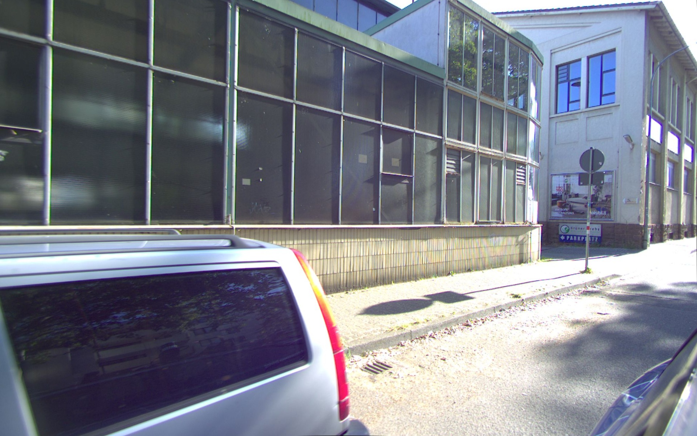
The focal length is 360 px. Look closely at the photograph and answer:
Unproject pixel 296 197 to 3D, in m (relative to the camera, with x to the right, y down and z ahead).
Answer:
(-0.77, -0.25, 5.84)

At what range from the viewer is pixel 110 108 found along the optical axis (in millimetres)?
4300

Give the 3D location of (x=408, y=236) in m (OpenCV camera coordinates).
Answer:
(1.32, 0.44, 7.38)

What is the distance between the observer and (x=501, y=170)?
32.3 feet

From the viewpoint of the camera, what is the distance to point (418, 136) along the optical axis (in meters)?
8.80

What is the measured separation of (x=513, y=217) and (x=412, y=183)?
3.91 m

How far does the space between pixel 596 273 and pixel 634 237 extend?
11.5 m

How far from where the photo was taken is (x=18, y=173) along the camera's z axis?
148 inches

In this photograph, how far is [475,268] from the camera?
8890mm

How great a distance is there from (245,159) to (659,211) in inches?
931

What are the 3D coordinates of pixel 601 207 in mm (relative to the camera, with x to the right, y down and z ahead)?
(13336, -305, 18661)

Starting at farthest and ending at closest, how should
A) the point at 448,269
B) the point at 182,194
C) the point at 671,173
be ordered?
the point at 671,173 > the point at 448,269 > the point at 182,194

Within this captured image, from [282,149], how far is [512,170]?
7.43 metres

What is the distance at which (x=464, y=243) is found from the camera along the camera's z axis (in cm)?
862

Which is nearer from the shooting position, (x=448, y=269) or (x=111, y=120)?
(x=111, y=120)

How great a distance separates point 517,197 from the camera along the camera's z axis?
1138 cm

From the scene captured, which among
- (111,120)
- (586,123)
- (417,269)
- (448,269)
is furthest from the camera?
(586,123)

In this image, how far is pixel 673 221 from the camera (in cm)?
2199

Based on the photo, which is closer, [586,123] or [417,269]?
[417,269]

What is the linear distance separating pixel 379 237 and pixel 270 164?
2.54 m

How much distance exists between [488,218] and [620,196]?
13405mm

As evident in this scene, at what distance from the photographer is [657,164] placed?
67.3 ft

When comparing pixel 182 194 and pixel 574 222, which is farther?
pixel 574 222
